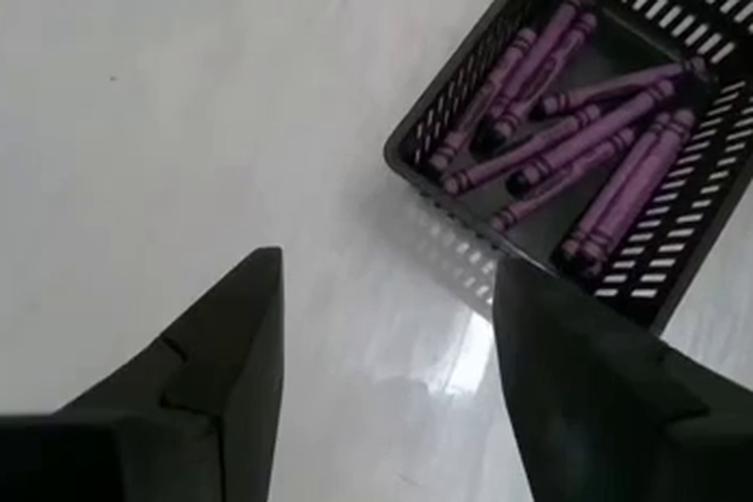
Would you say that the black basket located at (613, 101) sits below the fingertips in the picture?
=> No.
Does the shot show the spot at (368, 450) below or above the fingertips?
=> In the shot, the spot at (368, 450) is below the fingertips.
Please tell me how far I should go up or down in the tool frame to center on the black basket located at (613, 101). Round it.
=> In the end effector's frame, the vertical correction needed to align with the black basket located at (613, 101) is 3 centimetres down.
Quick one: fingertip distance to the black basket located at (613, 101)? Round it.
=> The gap from the gripper tips to the black basket located at (613, 101) is around 24 centimetres.
